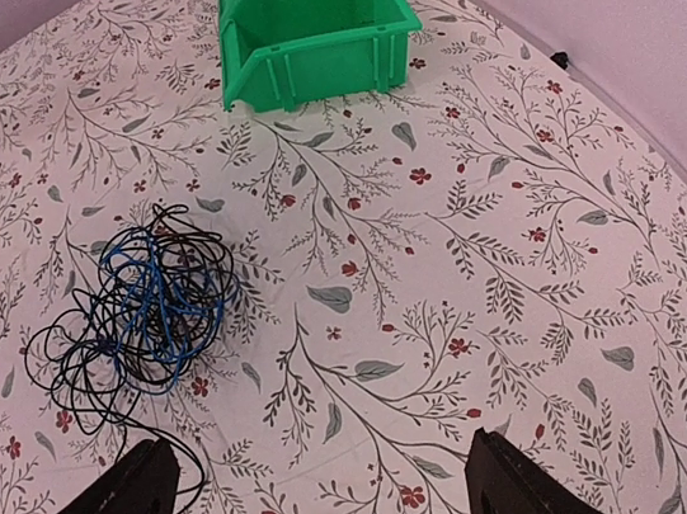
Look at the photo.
Input: Is the gripper going to be short of the green bin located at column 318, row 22 even after moving 300 millimeters in the direction it points?
Output: Yes
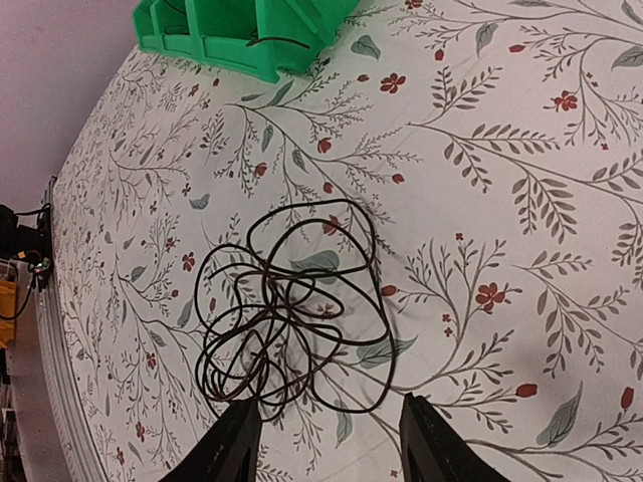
Input: Is the gripper going to be short of the green plastic bin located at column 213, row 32 even after moving 400 millimeters in the direction it points?
Output: No
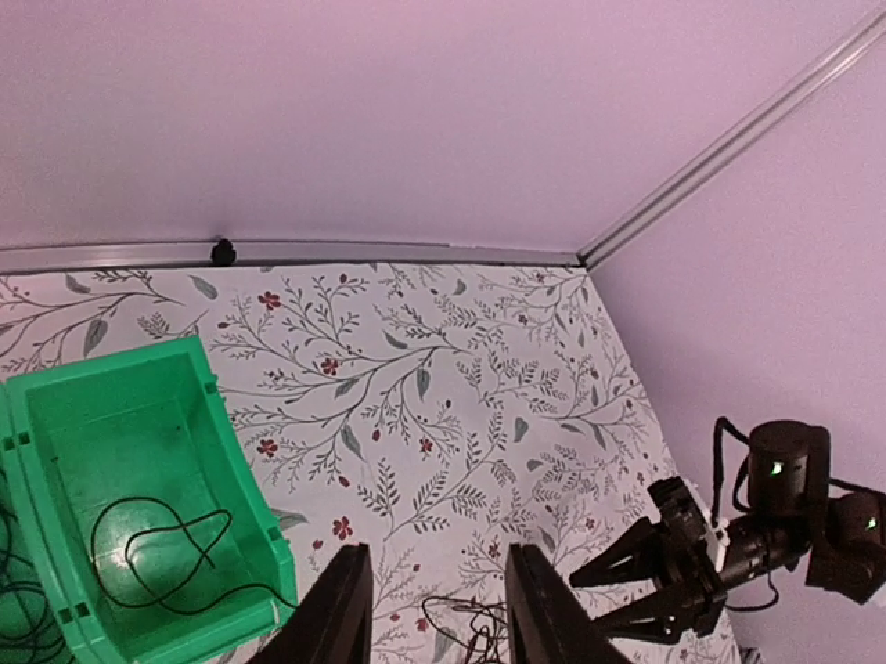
Input: Is the gripper going to be short of the green plastic bin located at column 108, row 429 even after moving 70 millimeters in the direction it points?
Output: Yes
